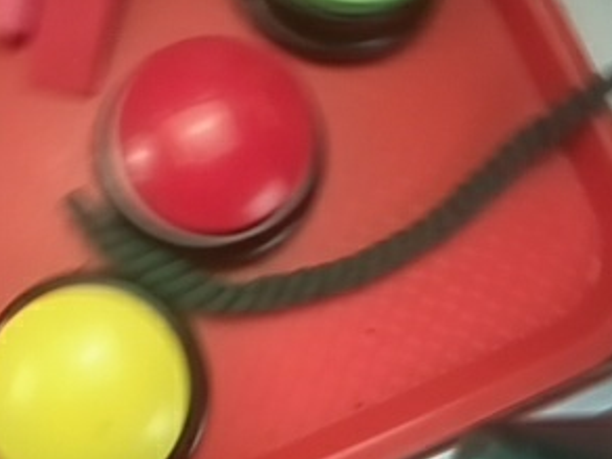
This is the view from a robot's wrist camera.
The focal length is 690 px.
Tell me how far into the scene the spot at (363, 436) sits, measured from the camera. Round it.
About 25 centimetres from the camera.
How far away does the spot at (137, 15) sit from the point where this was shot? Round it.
It's 29 centimetres away.
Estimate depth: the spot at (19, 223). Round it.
Its depth is about 26 centimetres.
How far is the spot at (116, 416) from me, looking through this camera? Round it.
About 22 centimetres from the camera.
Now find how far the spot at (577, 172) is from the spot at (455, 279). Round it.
About 7 centimetres, straight-line.
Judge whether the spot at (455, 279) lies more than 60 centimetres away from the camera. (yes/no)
no
